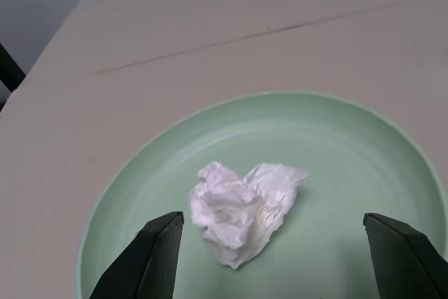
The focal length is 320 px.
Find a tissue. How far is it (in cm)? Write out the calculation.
Position in the image: (238, 210)
Opposite edges: (200, 182), (279, 226)
Span in the image = √((279 - 200)² + (226 - 182)²) = 90 px
True span ≈ 4.8 cm
Depth = focal length · true span / span in the image = 320 · 4.8 / 90 = 17.1 cm
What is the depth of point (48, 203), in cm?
25.5
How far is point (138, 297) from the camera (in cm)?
7.5
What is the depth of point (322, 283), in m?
0.157
